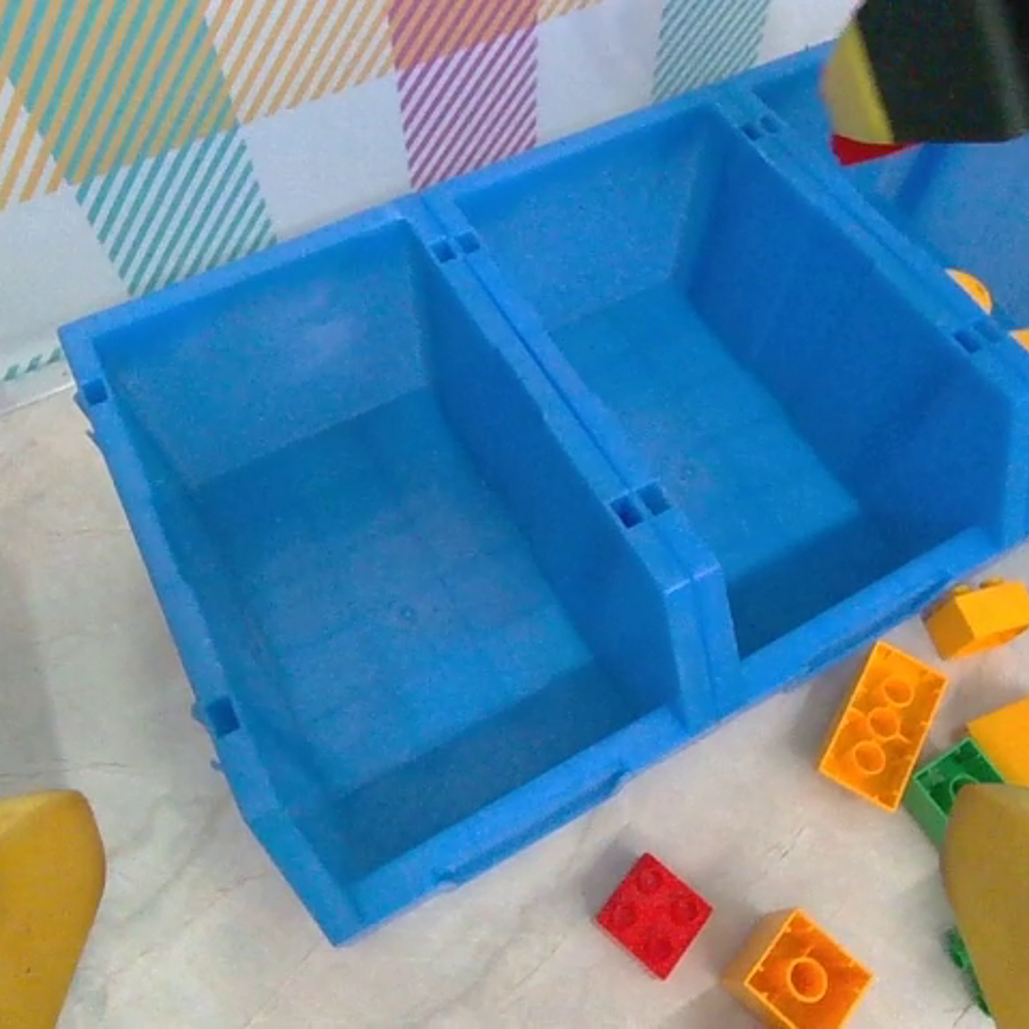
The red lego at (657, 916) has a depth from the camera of 30.6 centimeters.
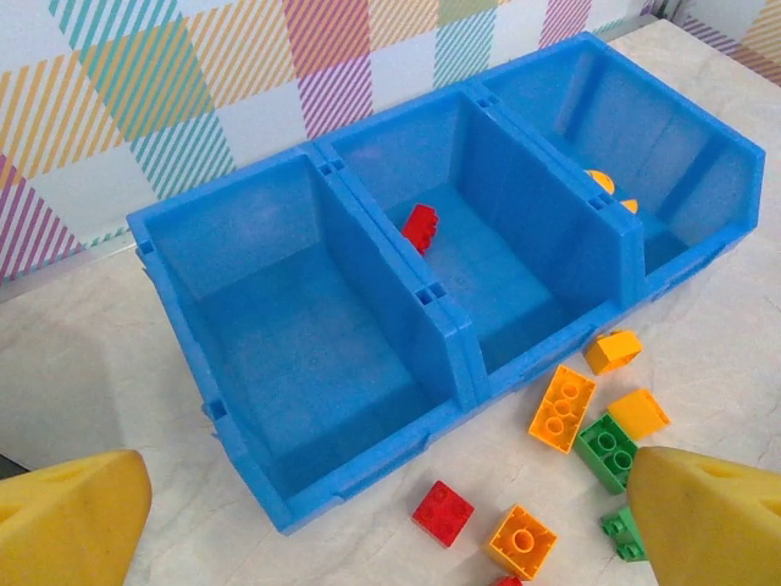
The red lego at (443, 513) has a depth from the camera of 32.8 centimeters.
